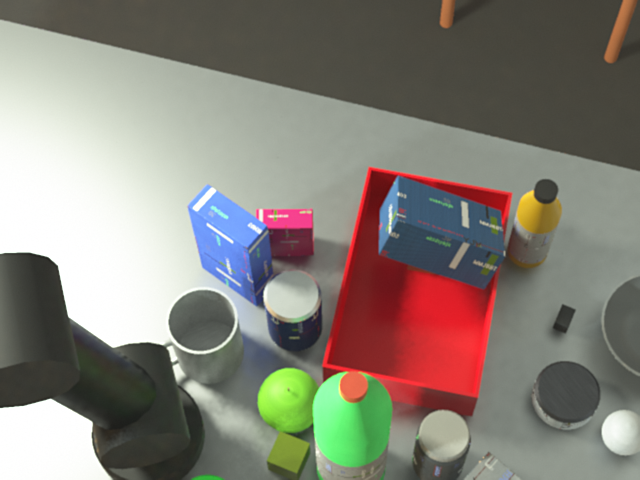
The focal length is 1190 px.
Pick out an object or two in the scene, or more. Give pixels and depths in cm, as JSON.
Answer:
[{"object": "jar", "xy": [441, 446], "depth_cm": 142.4}, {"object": "bottle", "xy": [352, 427], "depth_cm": 129.1}]

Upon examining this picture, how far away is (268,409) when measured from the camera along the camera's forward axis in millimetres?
1507

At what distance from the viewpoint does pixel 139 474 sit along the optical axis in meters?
1.500

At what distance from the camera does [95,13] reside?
2777mm

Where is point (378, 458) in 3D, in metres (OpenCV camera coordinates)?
(0.068, 0.254, 1.389)

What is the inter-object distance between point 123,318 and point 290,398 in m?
0.283

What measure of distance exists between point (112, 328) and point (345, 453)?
445 millimetres

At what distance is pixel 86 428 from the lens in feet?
5.134

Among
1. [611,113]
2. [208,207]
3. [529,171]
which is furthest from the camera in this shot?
[611,113]

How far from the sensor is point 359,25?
9.020 ft

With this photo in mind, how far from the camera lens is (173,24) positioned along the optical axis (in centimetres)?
275.9

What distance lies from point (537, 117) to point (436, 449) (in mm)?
1357

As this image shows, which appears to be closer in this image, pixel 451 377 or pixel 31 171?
pixel 451 377

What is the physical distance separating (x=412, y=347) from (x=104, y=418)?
1.501 ft

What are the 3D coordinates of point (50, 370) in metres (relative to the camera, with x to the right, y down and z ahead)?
(-0.257, 0.124, 1.138)

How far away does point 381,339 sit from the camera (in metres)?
1.611

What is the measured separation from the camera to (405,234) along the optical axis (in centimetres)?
151.2

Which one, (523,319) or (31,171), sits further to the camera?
(31,171)
